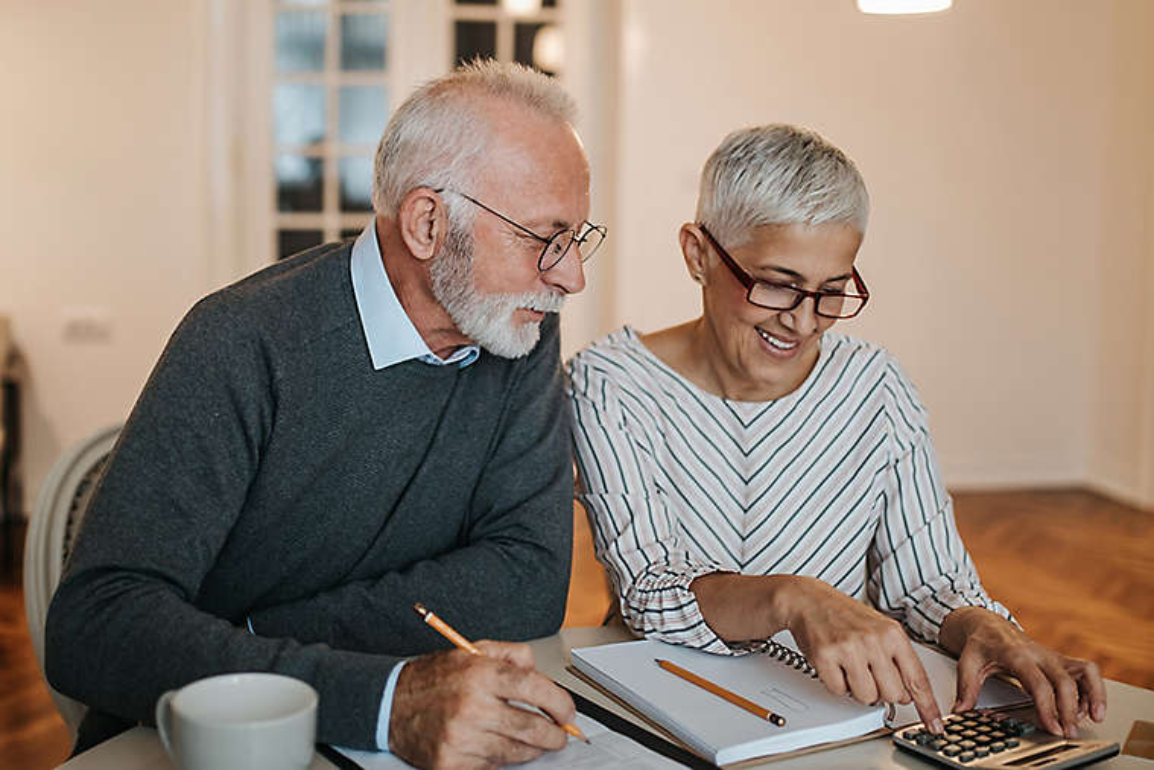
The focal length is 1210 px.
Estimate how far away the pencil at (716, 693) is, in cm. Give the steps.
Opposite edges: (655, 659), (785, 724)
Actual span parallel to the image plane ≈ 15.1 cm
Apparent span = sqrt((785 - 655)^2 + (724 - 659)^2) = 145 px
Depth = focal length * actual span / apparent span = 1210 * 15.1 / 145 = 126.0 cm
